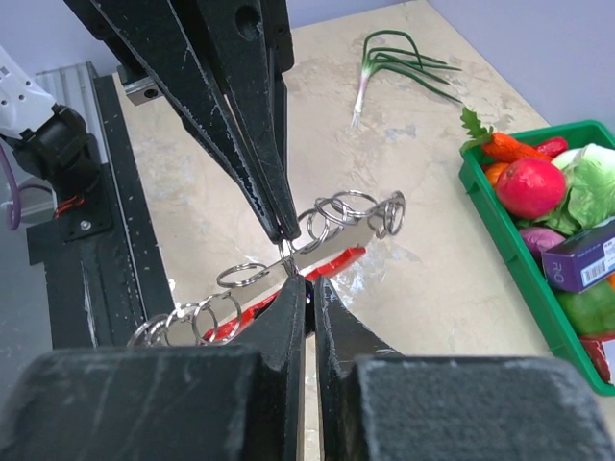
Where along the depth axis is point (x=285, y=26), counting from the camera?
6.2 in
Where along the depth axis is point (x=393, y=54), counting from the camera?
29.9 in
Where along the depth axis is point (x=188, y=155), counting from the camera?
24.7 in
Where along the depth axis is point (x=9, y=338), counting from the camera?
18.4 in
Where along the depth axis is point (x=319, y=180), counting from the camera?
23.9 in
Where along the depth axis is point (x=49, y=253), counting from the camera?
20.8 in
